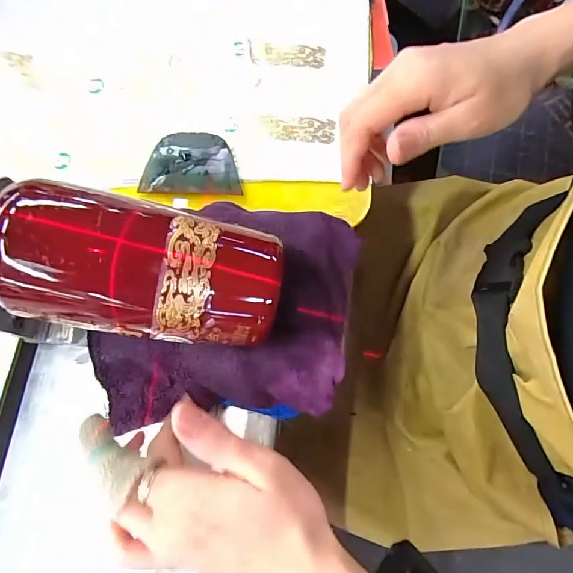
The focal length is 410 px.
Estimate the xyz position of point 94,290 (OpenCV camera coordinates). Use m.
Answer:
(-0.110, 0.002, 0.235)

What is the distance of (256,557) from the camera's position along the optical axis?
215mm

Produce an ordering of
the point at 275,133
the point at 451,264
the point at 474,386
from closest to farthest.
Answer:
the point at 474,386 → the point at 275,133 → the point at 451,264

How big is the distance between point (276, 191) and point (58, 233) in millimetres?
190

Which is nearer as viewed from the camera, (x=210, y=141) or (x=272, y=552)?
(x=272, y=552)

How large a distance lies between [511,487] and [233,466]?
0.842ft

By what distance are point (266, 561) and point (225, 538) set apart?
0.084 ft

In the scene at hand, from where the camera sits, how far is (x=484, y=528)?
1.229ft

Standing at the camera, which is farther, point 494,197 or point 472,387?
point 494,197

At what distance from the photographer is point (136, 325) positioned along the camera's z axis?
244 mm

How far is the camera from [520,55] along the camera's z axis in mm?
251

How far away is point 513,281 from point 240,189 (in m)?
0.24

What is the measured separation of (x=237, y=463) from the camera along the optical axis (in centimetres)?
22.2

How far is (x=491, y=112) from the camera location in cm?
25.2

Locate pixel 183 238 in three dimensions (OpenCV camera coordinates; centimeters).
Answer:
(-5.8, -2.7, 23.1)

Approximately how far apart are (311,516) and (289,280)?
0.15 metres

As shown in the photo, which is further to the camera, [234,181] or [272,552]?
[234,181]

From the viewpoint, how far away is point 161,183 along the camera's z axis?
0.36 m

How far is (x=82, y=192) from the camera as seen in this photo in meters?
0.24

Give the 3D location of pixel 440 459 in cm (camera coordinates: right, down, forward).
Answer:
(14.2, 15.9, 37.5)

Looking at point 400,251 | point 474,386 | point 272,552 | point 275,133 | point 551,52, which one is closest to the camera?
point 272,552

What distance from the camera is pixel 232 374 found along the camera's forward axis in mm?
277

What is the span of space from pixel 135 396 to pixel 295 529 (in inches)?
6.15
